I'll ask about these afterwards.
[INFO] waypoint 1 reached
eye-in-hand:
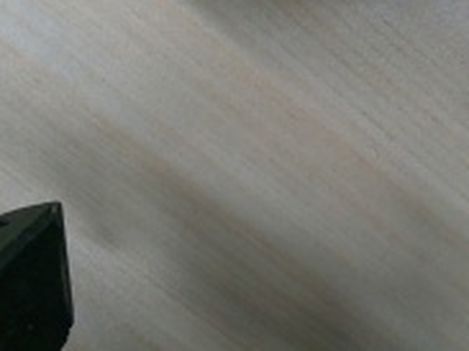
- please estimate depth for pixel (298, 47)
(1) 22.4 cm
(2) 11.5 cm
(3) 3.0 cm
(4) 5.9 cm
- (2) 11.5 cm
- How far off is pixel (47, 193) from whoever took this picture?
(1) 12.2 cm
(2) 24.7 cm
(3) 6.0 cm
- (1) 12.2 cm
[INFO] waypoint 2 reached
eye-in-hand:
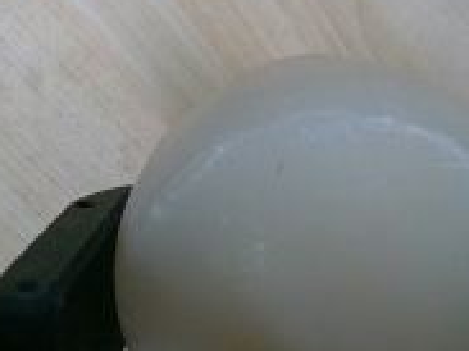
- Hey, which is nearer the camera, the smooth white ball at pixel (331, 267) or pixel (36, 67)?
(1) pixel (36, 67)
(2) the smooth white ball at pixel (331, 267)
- (2) the smooth white ball at pixel (331, 267)
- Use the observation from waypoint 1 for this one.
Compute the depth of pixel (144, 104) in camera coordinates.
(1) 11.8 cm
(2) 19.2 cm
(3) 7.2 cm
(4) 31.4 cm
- (1) 11.8 cm
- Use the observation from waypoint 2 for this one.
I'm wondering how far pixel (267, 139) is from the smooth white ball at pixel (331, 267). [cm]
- 1.9 cm
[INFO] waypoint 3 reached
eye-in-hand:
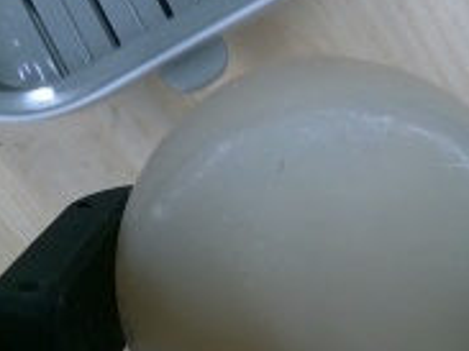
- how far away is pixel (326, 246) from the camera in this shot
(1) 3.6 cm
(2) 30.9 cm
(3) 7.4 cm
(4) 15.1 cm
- (3) 7.4 cm
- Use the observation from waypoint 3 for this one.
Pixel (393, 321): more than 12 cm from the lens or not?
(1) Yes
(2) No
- (2) No
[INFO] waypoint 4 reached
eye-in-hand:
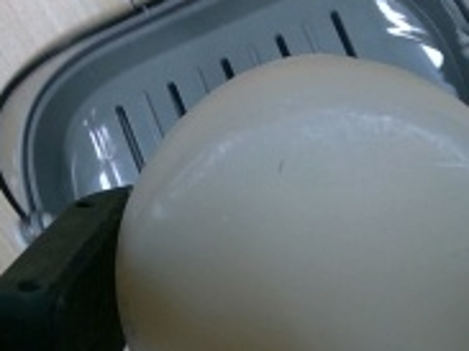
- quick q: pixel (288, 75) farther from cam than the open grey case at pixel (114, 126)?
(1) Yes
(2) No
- (2) No
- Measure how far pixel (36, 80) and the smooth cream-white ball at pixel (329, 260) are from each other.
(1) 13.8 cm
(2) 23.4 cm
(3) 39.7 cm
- (1) 13.8 cm
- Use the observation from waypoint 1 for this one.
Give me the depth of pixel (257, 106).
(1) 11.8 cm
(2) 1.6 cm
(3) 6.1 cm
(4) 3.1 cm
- (1) 11.8 cm
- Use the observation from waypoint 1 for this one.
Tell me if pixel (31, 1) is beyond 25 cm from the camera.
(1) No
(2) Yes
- (1) No
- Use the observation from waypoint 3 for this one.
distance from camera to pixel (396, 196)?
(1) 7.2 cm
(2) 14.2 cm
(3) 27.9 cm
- (1) 7.2 cm
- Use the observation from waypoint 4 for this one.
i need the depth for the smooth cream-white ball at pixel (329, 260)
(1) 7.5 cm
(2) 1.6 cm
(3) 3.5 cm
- (1) 7.5 cm
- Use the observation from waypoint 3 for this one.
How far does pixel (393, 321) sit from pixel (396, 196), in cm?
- 1.8 cm
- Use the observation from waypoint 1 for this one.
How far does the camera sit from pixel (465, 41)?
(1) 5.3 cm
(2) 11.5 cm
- (2) 11.5 cm
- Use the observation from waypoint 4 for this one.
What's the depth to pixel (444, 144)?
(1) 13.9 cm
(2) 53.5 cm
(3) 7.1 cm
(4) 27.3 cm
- (3) 7.1 cm
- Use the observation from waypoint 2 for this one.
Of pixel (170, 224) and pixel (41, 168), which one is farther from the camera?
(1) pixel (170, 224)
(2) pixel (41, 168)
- (2) pixel (41, 168)
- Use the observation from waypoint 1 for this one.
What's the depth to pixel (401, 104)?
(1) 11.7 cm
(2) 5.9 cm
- (1) 11.7 cm
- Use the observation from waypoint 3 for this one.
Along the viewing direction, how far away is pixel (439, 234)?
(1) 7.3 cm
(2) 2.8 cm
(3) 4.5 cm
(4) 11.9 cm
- (1) 7.3 cm
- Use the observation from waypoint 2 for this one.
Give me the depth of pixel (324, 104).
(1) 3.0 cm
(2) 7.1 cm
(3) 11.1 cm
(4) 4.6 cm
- (2) 7.1 cm
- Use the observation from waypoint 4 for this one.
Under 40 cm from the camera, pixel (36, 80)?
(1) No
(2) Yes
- (2) Yes
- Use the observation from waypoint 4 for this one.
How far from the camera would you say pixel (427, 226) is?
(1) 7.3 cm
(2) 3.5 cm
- (1) 7.3 cm
